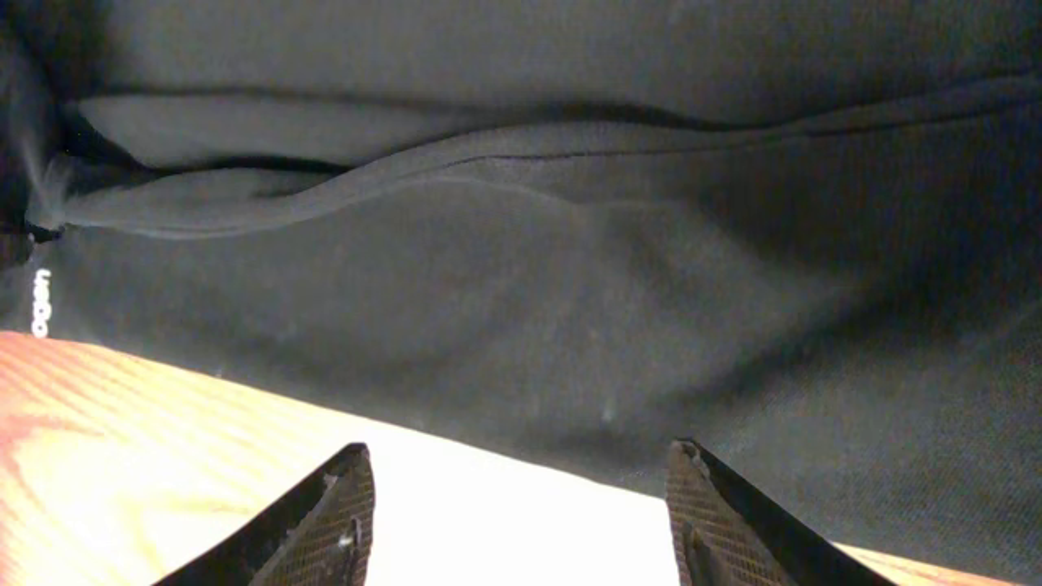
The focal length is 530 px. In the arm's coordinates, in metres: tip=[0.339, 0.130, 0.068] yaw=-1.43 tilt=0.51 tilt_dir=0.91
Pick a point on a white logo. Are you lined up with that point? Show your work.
White logo: at (41, 285)
Spot straight below the gripper: (608, 383)
Gap right in the picture ≈ -0.293 m
Gap up in the picture ≈ 0.023 m
Picture right, in the arm's axes = (cos(yaw), sin(yaw)) = (cos(-1.43), sin(-1.43)) = (0.140, -0.990)
Picture up, in the arm's axes = (-sin(yaw), cos(yaw)) = (0.990, 0.140)
Move = gap right × picture right + gap up × picture up = -0.293 × (0.140, -0.990) + 0.023 × (0.990, 0.140) = (-0.018, 0.293) m
New position = tip + move = (0.339, 0.130) + (-0.018, 0.293) = (0.321, 0.423) m
Length of the move = √((-0.018)² + 0.293²) = 0.294 m
Lined up (within 0.02 m)? 0.294 ≥ 0.02, so no
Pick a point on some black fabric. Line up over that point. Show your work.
Black fabric: at (598, 266)
Spot straight below the gripper: (608, 383)
Gap right in the picture ≈ -0.004 m
Gap up in the picture ≈ 0.038 m
Picture right, in the arm's axes = (cos(yaw), sin(yaw)) = (cos(-1.43), sin(-1.43)) = (0.140, -0.990)
Picture up, in the arm's axes = (-sin(yaw), cos(yaw)) = (0.990, 0.140)
Move = gap right × picture right + gap up × picture up = -0.004 × (0.140, -0.990) + 0.038 × (0.990, 0.140) = (0.037, 0.009) m
New position = tip + move = (0.339, 0.130) + (0.037, 0.009) = (0.376, 0.139) m
Length of the move = √(0.037² + 0.009²) = 0.038 m
Already lined up (within 0.02 m)? 0.038 ≥ 0.02, so no
